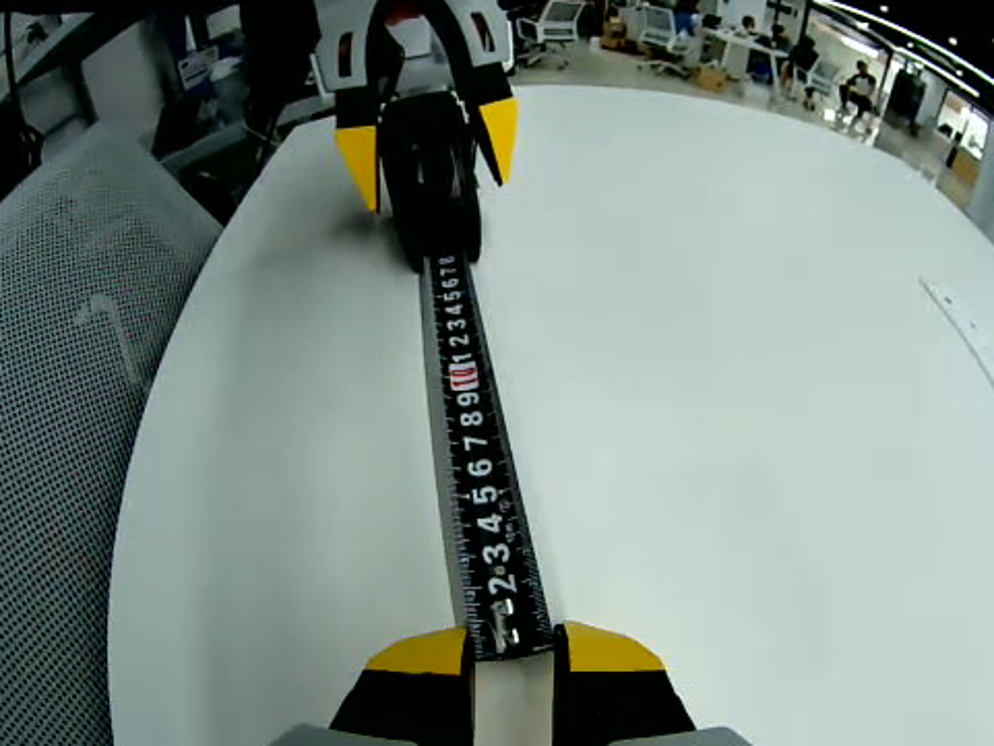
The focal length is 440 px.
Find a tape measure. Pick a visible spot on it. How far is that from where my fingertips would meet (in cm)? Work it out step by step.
Where the fingertips would meet: at (528, 611), depth ≈ 12.5 cm
Tape measure: at (507, 620), depth ≈ 11.6 cm
Ahead = object depth - fingertip depth = 11.6 - 12.5 = -0.9 cm
Right of the fingertips ≈ -0.6 cm
Down from the fingertips ≈ -0.2 cm
Total distance = √(ahead² + right² + down²) = √((-0.9)² + (-0.6)² + (-0.2)²) = 1.1 cm
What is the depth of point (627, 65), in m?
3.214
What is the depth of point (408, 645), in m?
0.088
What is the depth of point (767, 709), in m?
0.107
